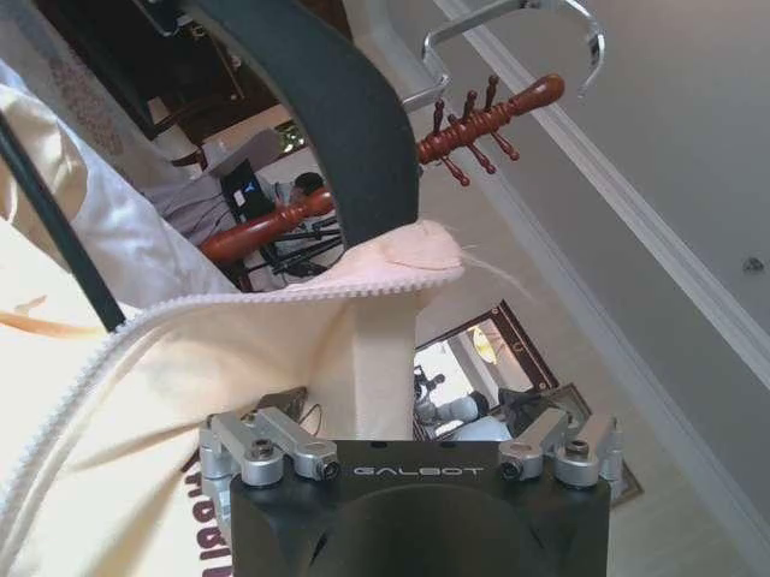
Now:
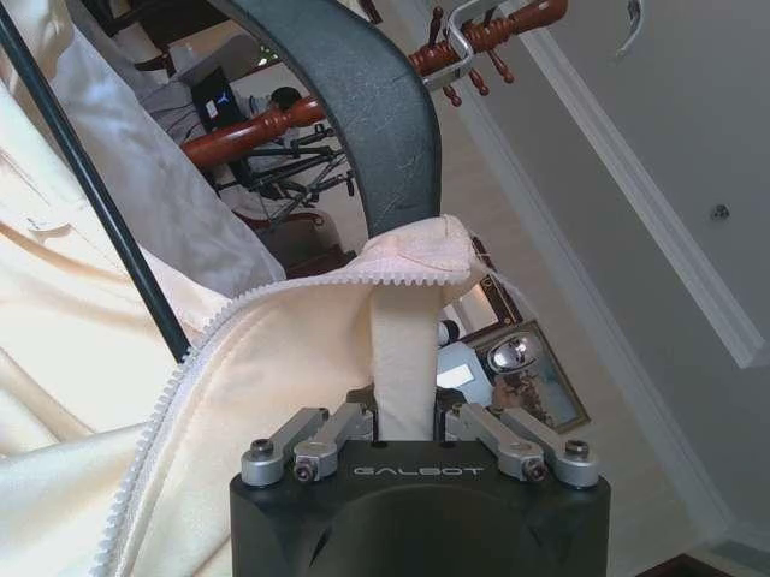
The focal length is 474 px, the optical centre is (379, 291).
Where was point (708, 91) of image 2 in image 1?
[720, 149]
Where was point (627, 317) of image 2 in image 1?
[670, 377]
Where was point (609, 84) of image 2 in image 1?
[621, 147]
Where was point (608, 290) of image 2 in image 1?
[646, 348]
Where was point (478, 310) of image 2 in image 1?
[512, 375]
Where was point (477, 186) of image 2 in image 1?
[500, 251]
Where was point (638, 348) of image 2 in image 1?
[687, 409]
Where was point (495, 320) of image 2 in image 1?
[529, 385]
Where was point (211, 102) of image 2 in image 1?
[238, 192]
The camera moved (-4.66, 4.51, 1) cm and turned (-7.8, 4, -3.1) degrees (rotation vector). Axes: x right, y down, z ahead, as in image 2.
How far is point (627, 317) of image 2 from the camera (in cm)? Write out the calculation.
In image 1: (670, 377)
Lens distortion: small
Without the rotation = (670, 377) rotated by (7.8, -4, 3.1) degrees = (619, 323)
Parallax in x = 619 - 627 = -8 px, too small to triangulate
Depth ≈ 325.9 cm
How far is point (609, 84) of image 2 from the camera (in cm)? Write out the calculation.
In image 1: (621, 147)
Lens distortion: small
Without the rotation = (621, 147) rotated by (7.8, -4, 3.1) degrees = (601, 92)
Parallax in x = 601 - 609 = -8 px, too small to triangulate
Depth ≈ 264.5 cm
